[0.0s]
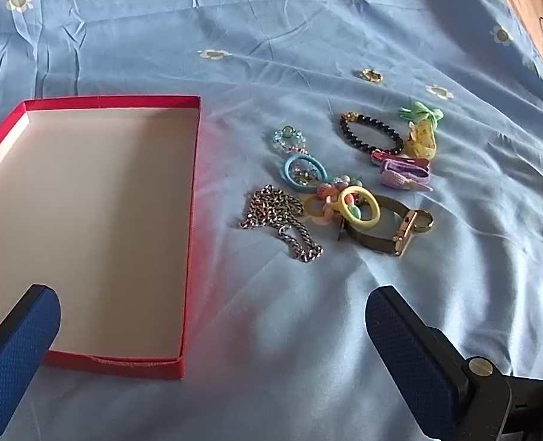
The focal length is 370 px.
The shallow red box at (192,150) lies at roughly 33.3 cm from the camera.
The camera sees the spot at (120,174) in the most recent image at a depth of 30.1 cm.
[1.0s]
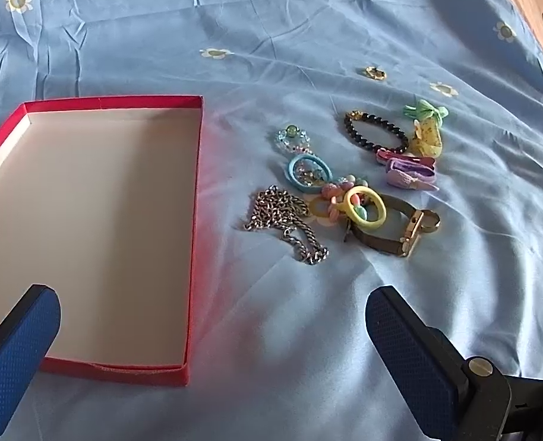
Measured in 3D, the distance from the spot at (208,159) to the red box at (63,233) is 14.3 cm.
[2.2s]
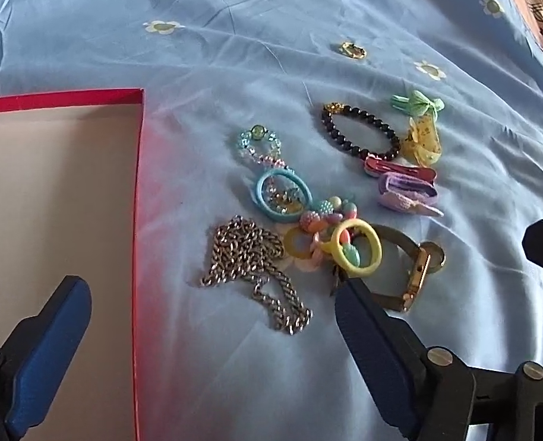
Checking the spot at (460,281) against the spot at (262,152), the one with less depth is the spot at (460,281).
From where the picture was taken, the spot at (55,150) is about 24.5 cm away.
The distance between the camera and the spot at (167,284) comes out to 19.7 cm.
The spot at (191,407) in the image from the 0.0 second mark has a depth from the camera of 17.1 cm.
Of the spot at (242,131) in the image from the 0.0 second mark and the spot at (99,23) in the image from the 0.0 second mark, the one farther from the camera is the spot at (99,23) in the image from the 0.0 second mark.
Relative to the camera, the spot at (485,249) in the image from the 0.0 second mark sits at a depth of 26.4 cm.
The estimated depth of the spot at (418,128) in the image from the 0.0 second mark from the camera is 35.7 cm.
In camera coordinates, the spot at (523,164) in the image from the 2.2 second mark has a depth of 31.6 cm.
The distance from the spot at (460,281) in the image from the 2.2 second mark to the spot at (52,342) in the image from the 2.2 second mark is 22.9 cm.
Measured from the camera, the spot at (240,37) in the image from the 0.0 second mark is 50.3 cm away.
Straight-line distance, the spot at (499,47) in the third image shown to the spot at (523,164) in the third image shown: 33.4 cm.
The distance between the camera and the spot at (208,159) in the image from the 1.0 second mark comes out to 32.5 cm.
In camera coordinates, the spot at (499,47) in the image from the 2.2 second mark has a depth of 50.2 cm.
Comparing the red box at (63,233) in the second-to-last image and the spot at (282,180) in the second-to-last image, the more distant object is the spot at (282,180) in the second-to-last image.
